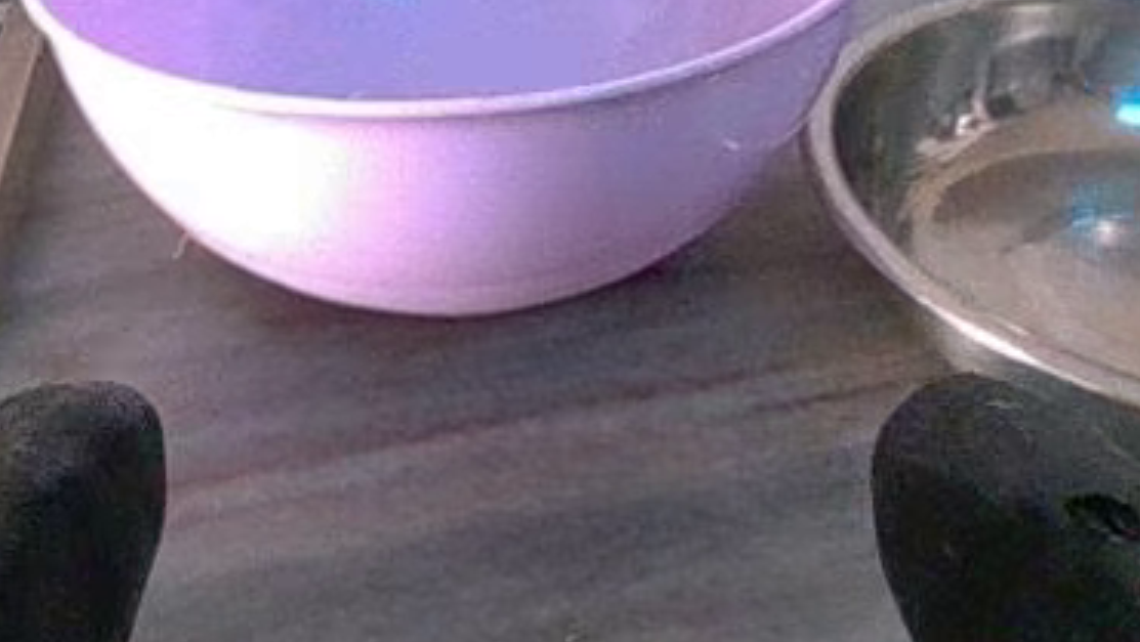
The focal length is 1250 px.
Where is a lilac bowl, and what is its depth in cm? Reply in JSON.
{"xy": [444, 50], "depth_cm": 25.0}
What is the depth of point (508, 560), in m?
0.176
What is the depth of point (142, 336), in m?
0.219
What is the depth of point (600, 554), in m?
0.176
